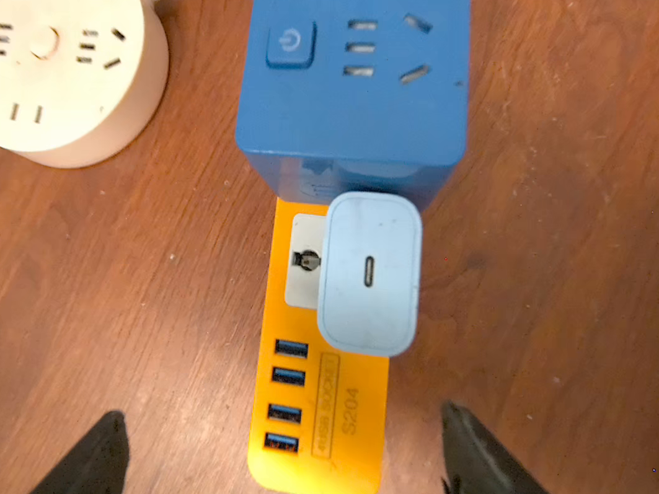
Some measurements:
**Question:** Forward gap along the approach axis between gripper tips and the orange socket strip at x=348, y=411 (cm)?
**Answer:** 4.2 cm.

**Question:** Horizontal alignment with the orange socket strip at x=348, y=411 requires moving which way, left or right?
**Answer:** Right.

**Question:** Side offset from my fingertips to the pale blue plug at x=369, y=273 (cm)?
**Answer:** Right by 2.2 cm.

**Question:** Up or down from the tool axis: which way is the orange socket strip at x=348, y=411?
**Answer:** Down.

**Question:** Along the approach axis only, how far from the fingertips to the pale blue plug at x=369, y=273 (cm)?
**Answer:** 3.5 cm.

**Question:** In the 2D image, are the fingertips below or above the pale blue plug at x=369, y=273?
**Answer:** Below.

